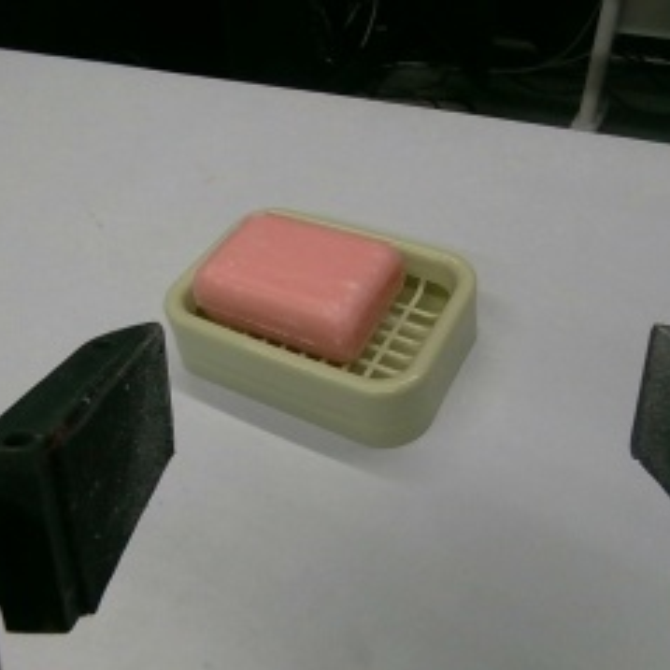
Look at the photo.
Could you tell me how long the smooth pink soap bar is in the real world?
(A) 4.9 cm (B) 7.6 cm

(B)

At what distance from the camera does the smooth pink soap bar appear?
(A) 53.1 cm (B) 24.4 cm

(B)

